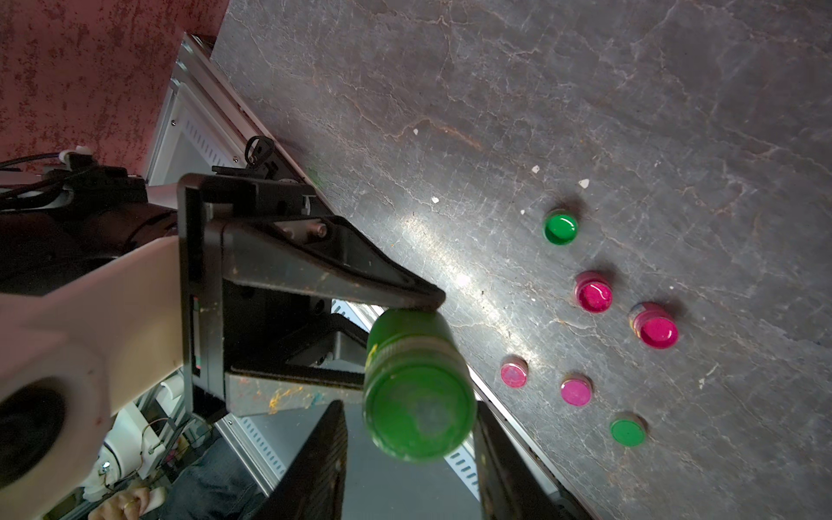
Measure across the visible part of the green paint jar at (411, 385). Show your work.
Real span ≈ 3.0 cm
Edges: (364, 385), (472, 385)
Span in pixels = 472 − 364 = 108 px
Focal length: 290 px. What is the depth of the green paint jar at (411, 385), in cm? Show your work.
Depth = focal length × real span ÷ span in pixels = 290 × 3.0 ÷ 108 = 8.1 cm
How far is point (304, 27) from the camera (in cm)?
38.0
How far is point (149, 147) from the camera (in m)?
0.551
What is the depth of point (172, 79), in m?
0.493
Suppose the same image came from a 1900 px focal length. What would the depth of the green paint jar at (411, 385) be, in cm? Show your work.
Depth = focal length × real span ÷ span in pixels = 1900 × 3.0 ÷ 108 = 52.8 cm
